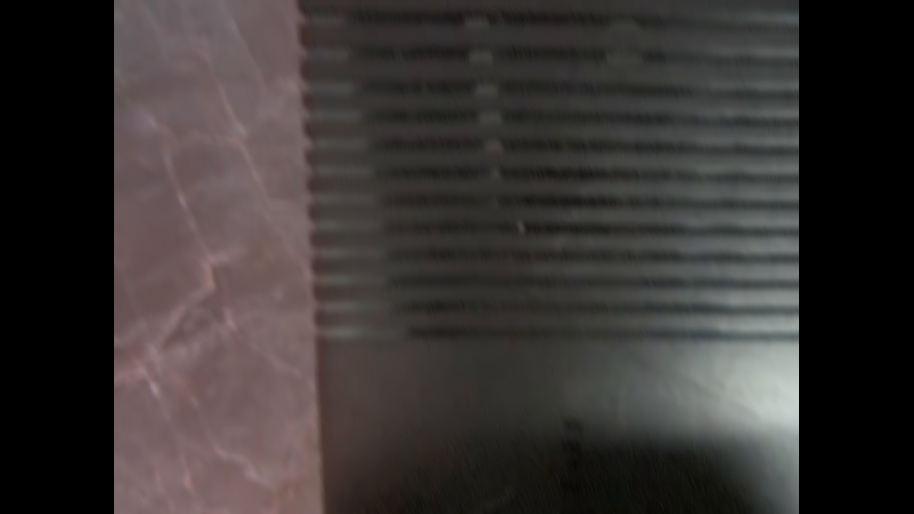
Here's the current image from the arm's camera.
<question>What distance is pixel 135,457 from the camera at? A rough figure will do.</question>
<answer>5 inches</answer>
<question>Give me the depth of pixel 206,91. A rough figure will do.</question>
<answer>5 inches</answer>
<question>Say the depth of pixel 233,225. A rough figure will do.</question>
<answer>5 inches</answer>
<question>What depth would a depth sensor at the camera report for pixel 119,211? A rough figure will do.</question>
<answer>5 inches</answer>
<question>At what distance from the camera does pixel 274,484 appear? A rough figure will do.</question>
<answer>5 inches</answer>
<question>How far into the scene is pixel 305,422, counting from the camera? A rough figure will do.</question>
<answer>4 inches</answer>
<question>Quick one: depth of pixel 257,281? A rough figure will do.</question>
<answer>4 inches</answer>
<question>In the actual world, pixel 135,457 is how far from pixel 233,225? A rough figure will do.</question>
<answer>2 inches</answer>
